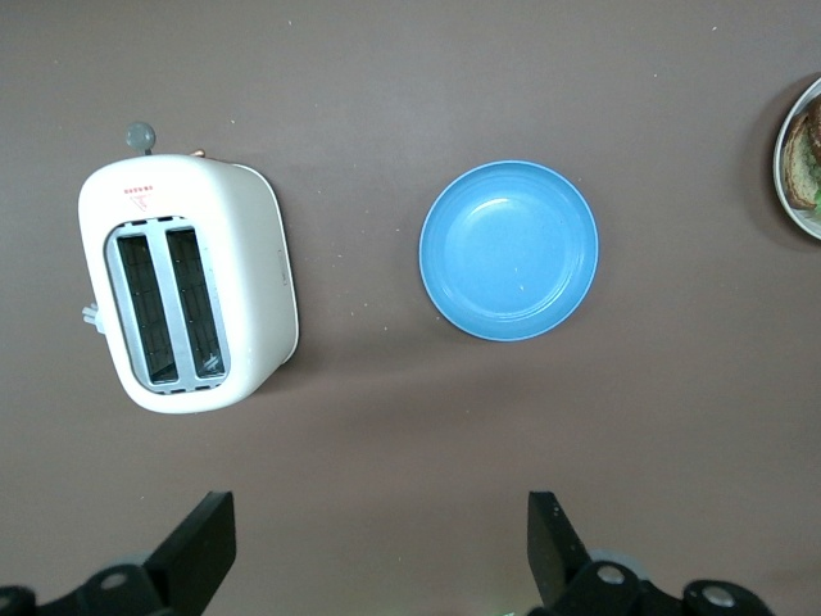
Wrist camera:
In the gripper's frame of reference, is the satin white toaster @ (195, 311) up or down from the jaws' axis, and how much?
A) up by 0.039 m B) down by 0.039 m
A
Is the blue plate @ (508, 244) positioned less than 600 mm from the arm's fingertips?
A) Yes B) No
A
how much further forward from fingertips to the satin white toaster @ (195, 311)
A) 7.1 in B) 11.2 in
B
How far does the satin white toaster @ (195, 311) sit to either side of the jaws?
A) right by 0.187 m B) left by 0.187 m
B
